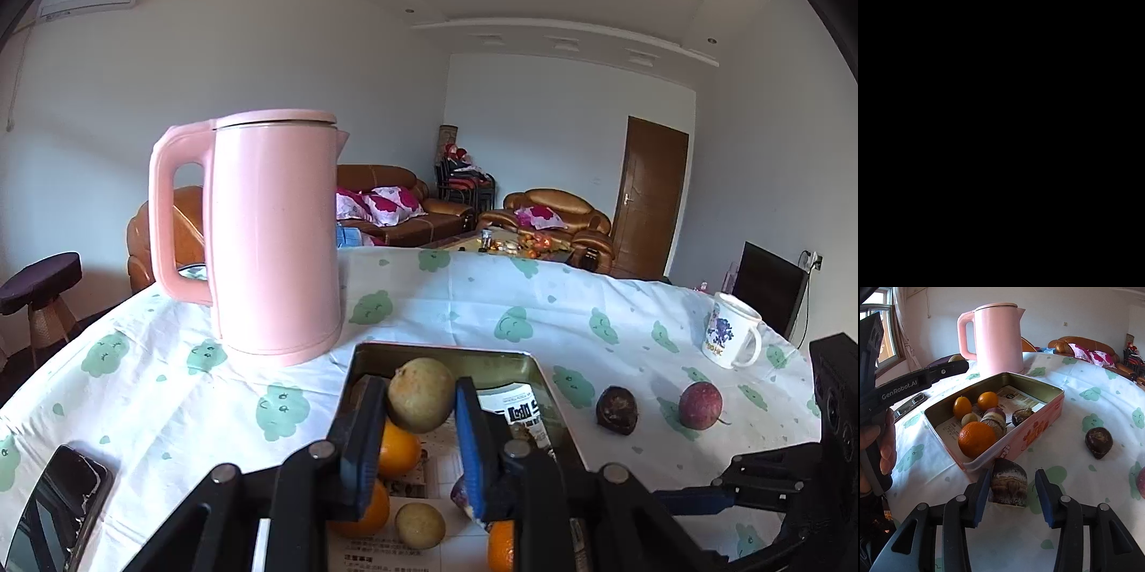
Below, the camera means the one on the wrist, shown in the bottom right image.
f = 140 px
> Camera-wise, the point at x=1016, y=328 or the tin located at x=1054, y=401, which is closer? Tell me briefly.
The tin located at x=1054, y=401, I think.
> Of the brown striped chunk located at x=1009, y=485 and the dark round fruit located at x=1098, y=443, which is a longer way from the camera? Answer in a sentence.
The dark round fruit is deeper.
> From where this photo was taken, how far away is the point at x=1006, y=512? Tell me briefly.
Looks like 0.121 m.
